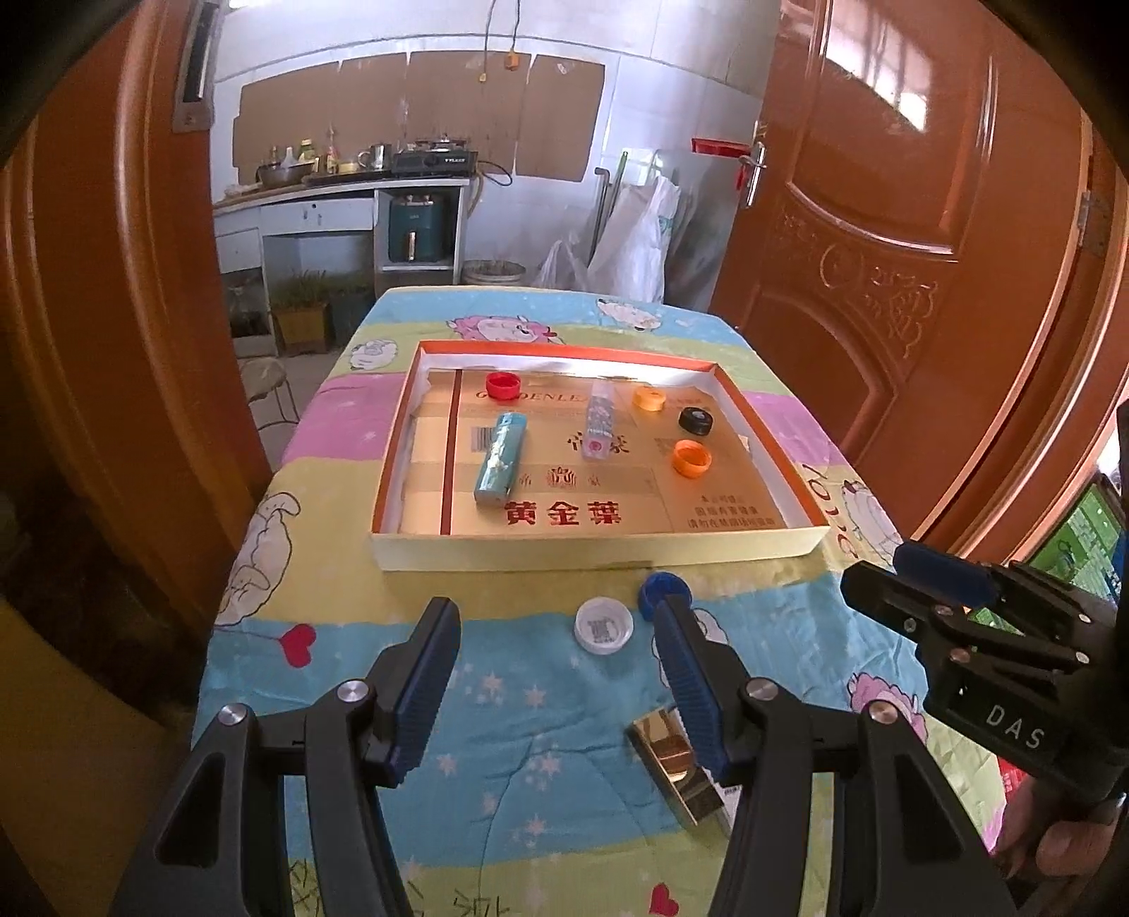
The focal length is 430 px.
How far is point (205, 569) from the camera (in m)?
0.189
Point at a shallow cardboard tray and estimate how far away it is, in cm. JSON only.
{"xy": [600, 554], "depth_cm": 24.2}
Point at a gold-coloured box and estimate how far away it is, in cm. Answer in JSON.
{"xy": [674, 766], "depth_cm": 16.2}
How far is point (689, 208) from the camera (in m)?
1.432
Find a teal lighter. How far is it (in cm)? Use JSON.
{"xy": [499, 459], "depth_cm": 28.7}
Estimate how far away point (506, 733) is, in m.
0.179
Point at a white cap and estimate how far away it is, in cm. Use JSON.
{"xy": [604, 625], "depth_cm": 21.9}
